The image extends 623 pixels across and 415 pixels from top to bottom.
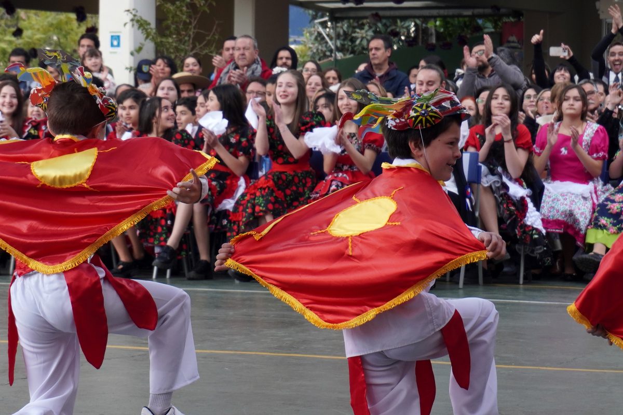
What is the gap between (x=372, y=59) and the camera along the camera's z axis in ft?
61.7

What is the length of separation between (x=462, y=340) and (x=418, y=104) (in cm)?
93

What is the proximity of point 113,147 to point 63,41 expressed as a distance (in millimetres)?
48525

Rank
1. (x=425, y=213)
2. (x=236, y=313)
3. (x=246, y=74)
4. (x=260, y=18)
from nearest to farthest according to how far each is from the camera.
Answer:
1. (x=425, y=213)
2. (x=236, y=313)
3. (x=246, y=74)
4. (x=260, y=18)

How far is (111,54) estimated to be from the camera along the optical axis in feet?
79.4

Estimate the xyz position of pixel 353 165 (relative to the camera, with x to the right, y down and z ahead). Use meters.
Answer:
(0.38, -0.38, 15.27)

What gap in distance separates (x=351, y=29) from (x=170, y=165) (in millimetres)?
35381

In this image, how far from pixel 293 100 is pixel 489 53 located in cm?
372

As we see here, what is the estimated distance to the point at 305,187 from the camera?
15.7 metres

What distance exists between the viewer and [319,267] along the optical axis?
258 inches

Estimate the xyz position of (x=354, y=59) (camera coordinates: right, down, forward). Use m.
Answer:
(0.98, -3.40, 39.04)

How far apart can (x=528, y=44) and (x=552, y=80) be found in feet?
54.0

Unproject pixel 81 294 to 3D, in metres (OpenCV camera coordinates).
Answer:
(-0.93, 0.35, 6.85)

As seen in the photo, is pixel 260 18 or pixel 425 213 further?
pixel 260 18

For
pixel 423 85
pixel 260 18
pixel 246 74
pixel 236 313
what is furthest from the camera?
pixel 260 18

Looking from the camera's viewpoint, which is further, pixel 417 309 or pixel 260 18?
pixel 260 18

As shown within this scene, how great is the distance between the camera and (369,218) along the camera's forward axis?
651 cm

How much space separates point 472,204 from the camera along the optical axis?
15.5m

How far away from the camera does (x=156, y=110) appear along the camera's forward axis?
16314 millimetres

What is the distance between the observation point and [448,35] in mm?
41293

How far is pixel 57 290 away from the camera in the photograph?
6875mm

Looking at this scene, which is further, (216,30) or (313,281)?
(216,30)

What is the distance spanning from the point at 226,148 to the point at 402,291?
1005 cm
